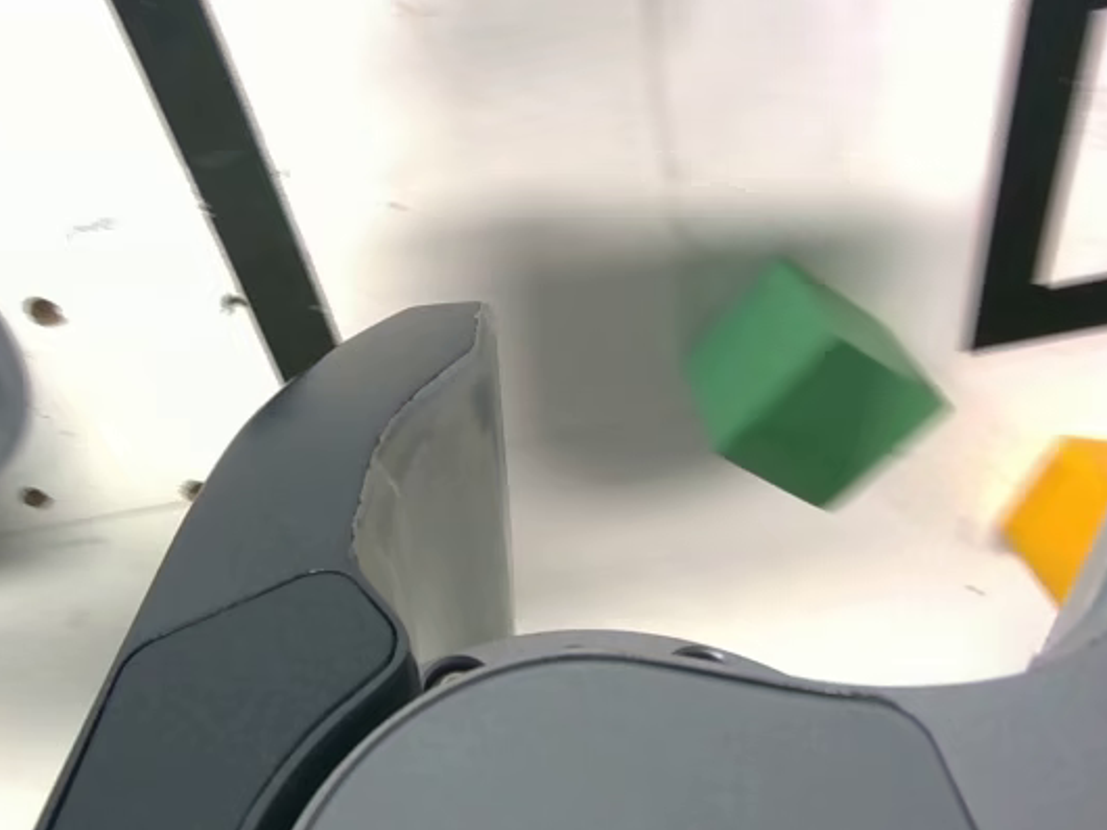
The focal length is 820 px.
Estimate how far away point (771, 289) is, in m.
0.206
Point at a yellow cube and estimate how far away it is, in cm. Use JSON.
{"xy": [1072, 511], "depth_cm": 24.4}
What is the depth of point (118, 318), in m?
0.214
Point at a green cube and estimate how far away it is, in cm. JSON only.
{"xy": [805, 385], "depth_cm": 18.4}
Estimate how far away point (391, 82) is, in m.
0.181
